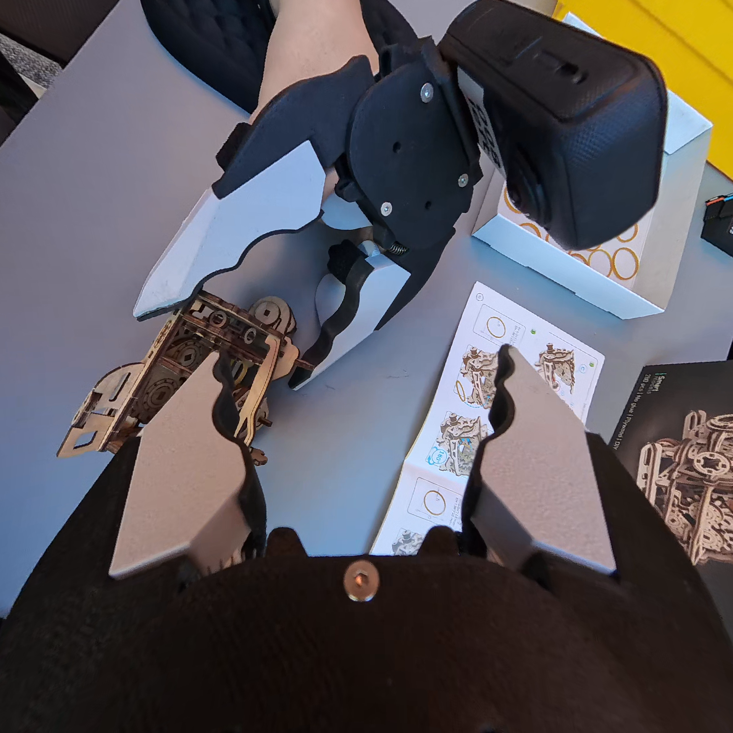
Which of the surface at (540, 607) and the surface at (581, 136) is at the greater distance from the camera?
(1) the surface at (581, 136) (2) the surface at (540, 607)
1
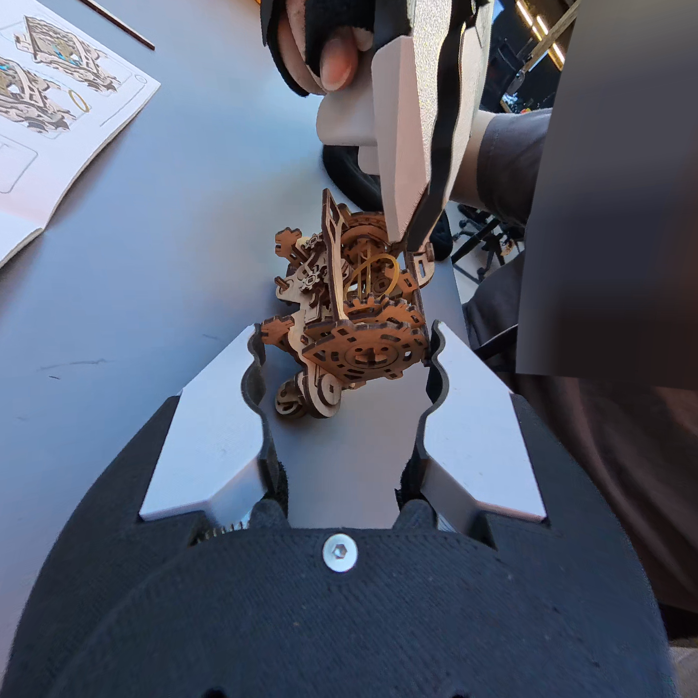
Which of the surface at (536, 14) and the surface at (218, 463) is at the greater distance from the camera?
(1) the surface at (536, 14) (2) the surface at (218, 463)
1
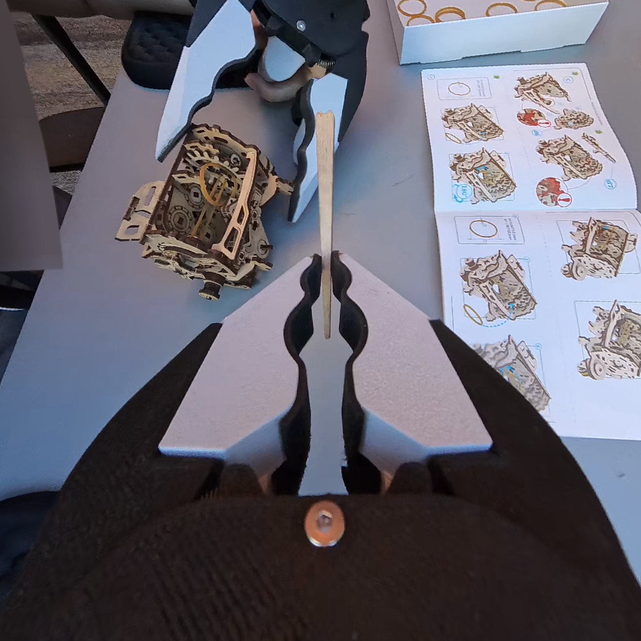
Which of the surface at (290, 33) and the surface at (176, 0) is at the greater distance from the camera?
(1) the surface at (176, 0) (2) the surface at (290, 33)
1
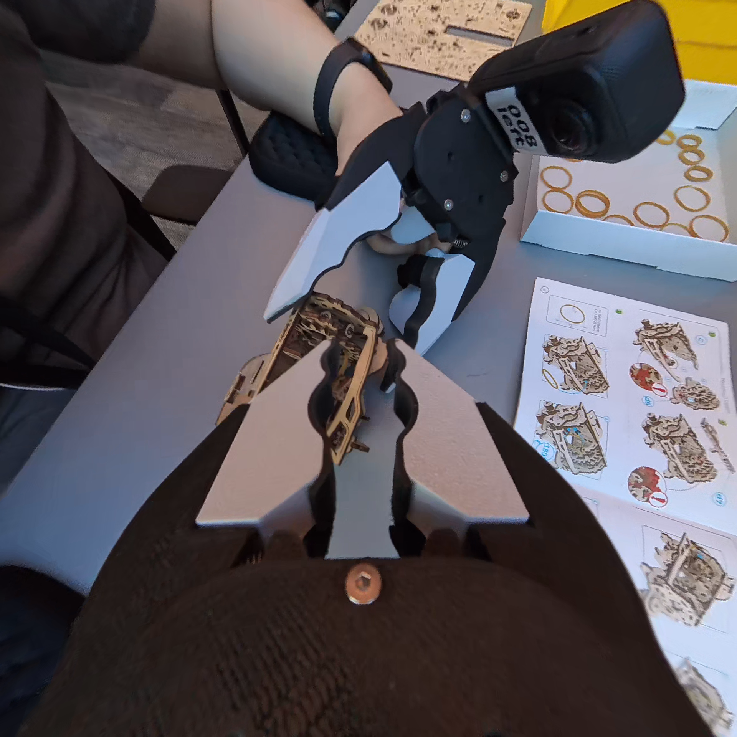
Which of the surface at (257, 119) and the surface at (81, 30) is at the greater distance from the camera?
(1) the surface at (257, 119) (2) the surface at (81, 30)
1
